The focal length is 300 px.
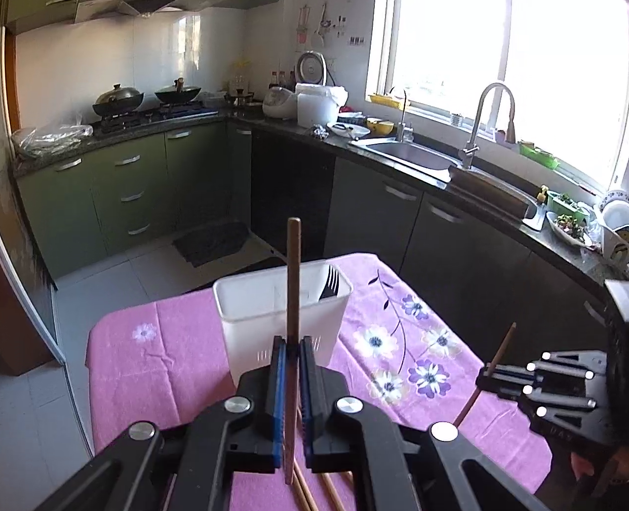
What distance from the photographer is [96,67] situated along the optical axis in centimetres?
127.7

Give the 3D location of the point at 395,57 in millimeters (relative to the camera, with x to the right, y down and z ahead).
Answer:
(493, -1156, 1453)

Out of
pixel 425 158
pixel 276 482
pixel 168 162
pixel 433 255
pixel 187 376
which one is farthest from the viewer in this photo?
pixel 168 162

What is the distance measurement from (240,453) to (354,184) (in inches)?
45.80

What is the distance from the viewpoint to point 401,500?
4.6 cm

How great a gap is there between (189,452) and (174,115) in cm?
191.0

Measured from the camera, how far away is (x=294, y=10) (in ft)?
5.158

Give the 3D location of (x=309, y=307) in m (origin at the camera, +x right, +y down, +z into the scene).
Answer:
(-0.005, 0.052, 0.306)

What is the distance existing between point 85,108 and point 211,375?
77.70 inches

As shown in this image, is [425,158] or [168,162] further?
[168,162]

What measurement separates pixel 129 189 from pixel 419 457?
1794 millimetres

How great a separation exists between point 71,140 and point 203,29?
1.276 metres

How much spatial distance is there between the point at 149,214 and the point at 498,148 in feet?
6.262

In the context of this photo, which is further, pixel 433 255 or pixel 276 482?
pixel 433 255

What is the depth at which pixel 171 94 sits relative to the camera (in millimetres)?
1505

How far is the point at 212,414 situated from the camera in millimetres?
73

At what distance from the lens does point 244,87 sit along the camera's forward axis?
6.551 feet

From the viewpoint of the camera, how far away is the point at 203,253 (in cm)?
178.5

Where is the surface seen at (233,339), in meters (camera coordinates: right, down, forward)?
(-0.082, 0.086, 0.295)

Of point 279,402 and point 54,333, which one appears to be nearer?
point 279,402

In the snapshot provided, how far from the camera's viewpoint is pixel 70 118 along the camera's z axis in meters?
1.307

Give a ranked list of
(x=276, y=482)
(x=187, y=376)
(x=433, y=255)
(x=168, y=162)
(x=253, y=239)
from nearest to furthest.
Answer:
(x=276, y=482)
(x=187, y=376)
(x=433, y=255)
(x=168, y=162)
(x=253, y=239)

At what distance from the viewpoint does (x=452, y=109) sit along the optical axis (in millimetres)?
1369
